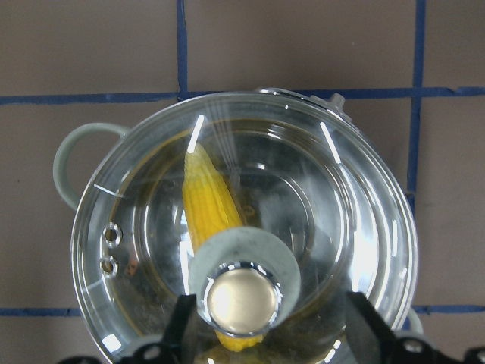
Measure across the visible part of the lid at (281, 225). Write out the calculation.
Actual size ≈ 23.8 cm
Edges: (73, 227), (413, 224)
Size in the image = √((413 − 73)² + (227 − 224)²) = 340 px
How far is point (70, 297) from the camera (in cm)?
39.5
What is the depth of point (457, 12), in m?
0.350
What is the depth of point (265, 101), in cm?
24.3
